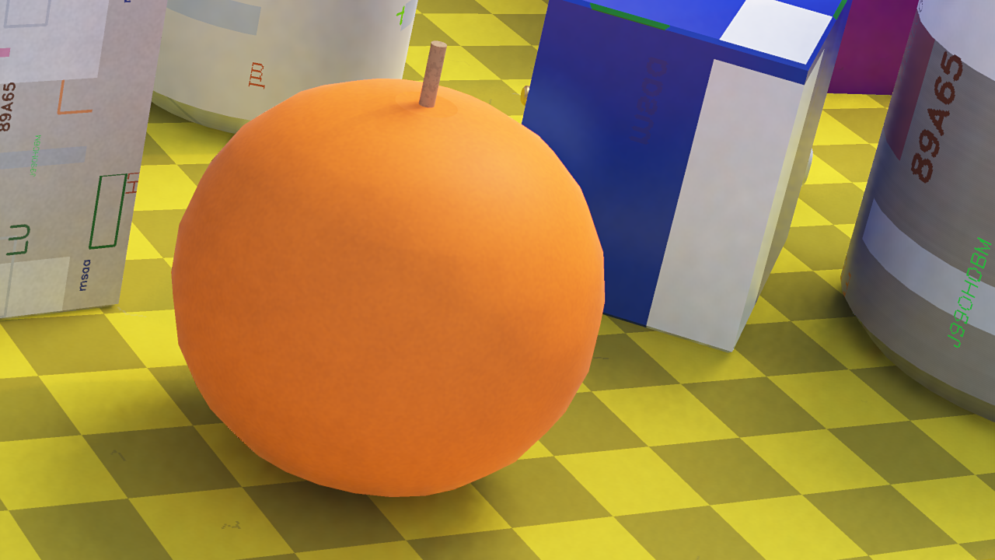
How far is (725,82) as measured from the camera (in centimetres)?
49.1

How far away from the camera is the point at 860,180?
1.993 feet

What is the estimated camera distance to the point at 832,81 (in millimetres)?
654

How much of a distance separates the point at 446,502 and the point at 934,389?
0.118 m

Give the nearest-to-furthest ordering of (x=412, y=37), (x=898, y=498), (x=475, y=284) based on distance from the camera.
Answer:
(x=475, y=284), (x=898, y=498), (x=412, y=37)

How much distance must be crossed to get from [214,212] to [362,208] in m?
0.026

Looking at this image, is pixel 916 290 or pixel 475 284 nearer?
pixel 475 284

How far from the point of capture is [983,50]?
0.487 meters

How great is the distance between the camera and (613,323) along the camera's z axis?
513mm

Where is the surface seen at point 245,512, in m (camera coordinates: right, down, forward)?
(-0.040, 0.036, 0.422)

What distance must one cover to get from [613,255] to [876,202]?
0.053 meters

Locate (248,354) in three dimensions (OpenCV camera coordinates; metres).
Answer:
(-0.038, 0.011, 0.406)

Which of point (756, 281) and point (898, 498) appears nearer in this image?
point (898, 498)

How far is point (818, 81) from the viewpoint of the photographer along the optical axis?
0.519 meters

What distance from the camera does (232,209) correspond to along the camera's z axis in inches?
16.09

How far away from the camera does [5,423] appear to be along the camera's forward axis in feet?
1.417

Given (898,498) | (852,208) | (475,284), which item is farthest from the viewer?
(852,208)

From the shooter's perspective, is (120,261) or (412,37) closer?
(120,261)

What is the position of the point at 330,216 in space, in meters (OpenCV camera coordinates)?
(-0.025, -0.009, 0.400)

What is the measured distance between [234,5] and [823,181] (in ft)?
0.471

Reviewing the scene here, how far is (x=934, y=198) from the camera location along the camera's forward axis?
1.640 ft

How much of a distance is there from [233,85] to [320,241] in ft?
0.504

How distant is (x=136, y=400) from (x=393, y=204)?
0.072 meters
